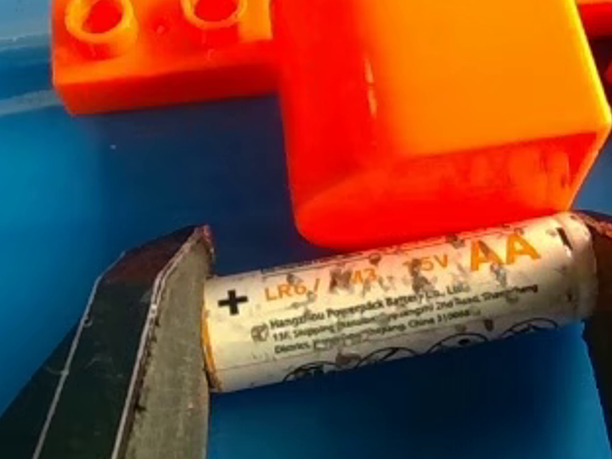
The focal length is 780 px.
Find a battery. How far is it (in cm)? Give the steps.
Location: (397, 303)
Opposite edges: (205, 338), (593, 266)
Apparent span = sqrt((593 - 205)^2 + (338 - 266)^2) = 395 px
Physical span ≈ 4.7 cm
Depth = focal length * physical span / apparent span = 780 * 4.7 / 395 = 9.3 cm
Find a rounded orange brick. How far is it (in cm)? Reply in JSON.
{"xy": [442, 83], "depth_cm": 8.0}
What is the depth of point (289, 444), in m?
0.095
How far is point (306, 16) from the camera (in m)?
0.089
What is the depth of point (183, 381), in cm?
8.3
